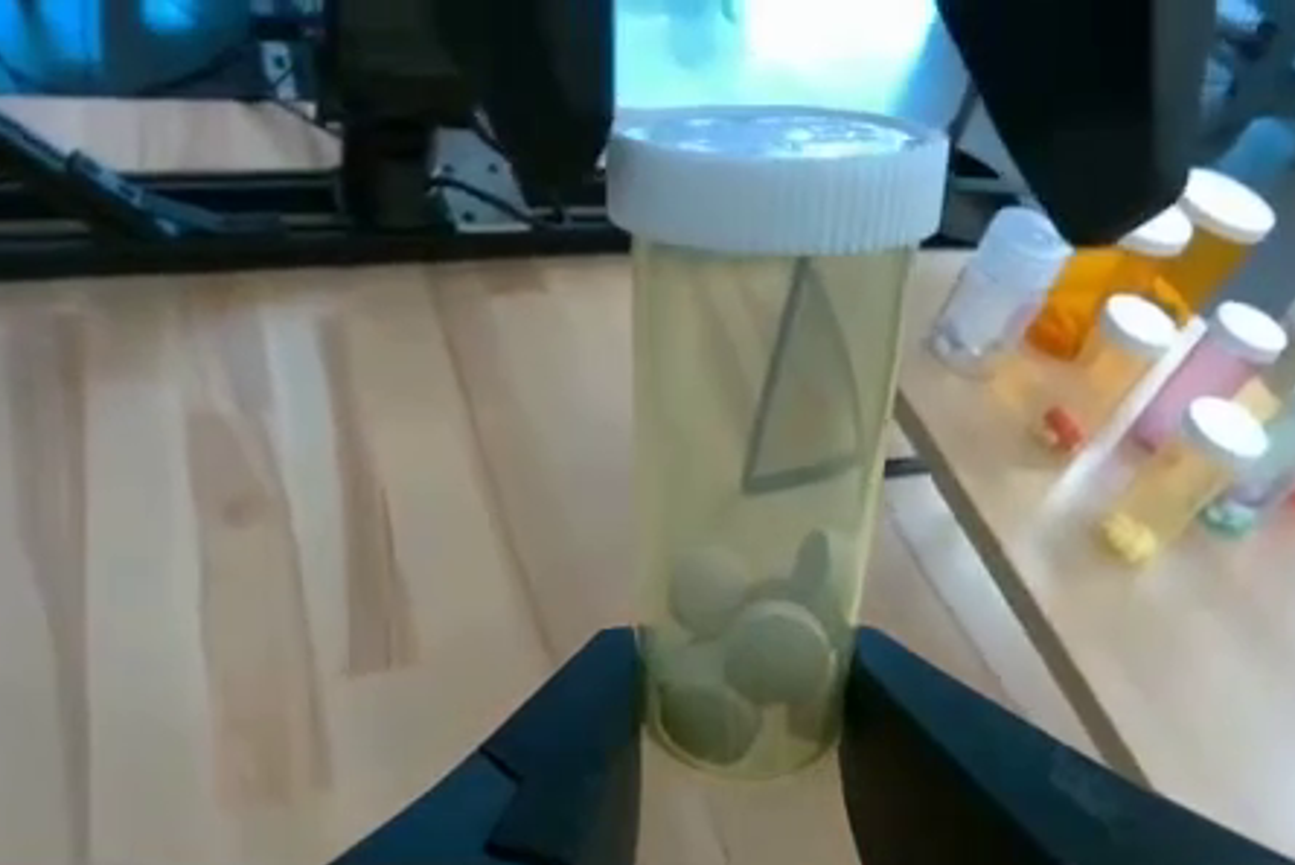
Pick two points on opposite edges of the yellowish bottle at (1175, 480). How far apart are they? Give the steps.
Real size ≈ 6.4 cm
Opposite edges: (1110, 546), (1246, 410)
Apparent size = sqrt((1246 - 1110)^2 + (546 - 410)^2) = 192 px
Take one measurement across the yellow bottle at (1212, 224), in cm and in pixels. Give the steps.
Real size ≈ 5.3 cm
Opposite edges: (1166, 280), (1244, 186)
Apparent size = sqrt((1244 - 1166)^2 + (280 - 186)^2) = 122 px
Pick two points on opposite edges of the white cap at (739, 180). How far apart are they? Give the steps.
Real size ≈ 2.5 cm
Opposite edges: (609, 180), (944, 180)
Apparent size = 944 - 609 = 335 px
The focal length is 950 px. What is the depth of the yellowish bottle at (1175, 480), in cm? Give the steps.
Distance = focal length * real size / apparent size = 950 * 6.4 / 192 = 31.7 cm
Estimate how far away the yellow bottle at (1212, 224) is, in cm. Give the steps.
Distance = focal length * real size / apparent size = 950 * 5.3 / 122 = 41.3 cm
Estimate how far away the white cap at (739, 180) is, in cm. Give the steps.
Distance = focal length * real size / apparent size = 950 * 2.5 / 335 = 7.1 cm
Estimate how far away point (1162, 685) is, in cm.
30.6
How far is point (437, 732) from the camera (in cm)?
39.6
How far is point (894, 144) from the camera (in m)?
0.068
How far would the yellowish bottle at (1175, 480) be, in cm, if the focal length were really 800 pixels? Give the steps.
Distance = focal length * real size / apparent size = 800 * 6.4 / 192 = 26.7 cm
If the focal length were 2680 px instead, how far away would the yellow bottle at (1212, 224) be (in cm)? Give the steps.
Distance = focal length * real size / apparent size = 2680 * 5.3 / 122 = 116.4 cm
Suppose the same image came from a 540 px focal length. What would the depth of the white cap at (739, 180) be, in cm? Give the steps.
Distance = focal length * real size / apparent size = 540 * 2.5 / 335 = 4.0 cm
